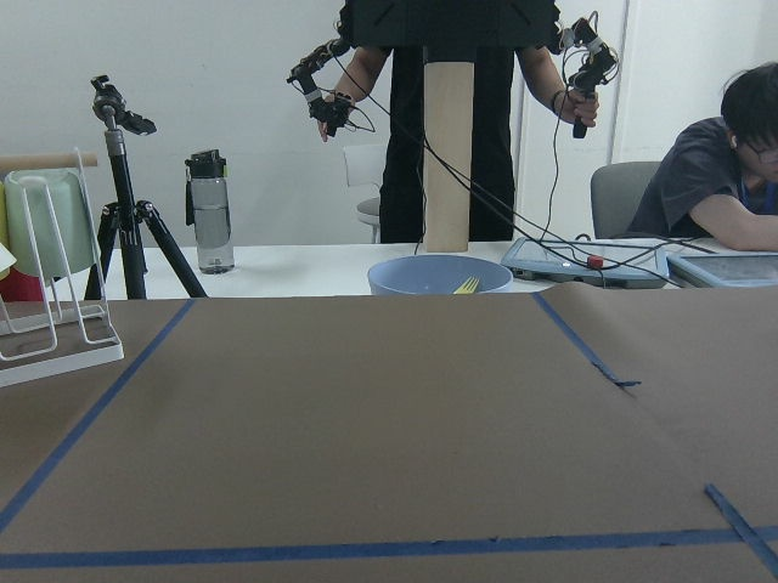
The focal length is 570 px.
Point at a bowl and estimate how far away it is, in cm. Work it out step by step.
Location: (417, 273)
Endpoints: (367, 274), (512, 274)
Span in the image = 512 − 367 = 145 px
Real span ≈ 19.7 cm
Distance = focal length × real span / span in the image = 570 × 19.7 / 145 = 77.4 cm
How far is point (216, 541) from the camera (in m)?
0.296
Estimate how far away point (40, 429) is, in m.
0.397
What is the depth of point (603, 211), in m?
1.735
